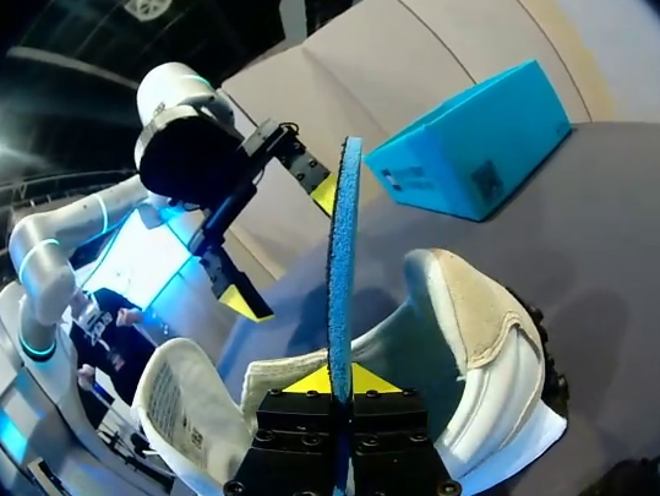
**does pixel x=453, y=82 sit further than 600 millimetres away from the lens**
Yes

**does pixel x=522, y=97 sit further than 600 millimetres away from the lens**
No

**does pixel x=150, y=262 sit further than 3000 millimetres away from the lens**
No

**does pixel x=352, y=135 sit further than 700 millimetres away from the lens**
Yes

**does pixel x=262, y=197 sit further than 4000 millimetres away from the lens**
No

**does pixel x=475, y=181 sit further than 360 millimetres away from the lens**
No

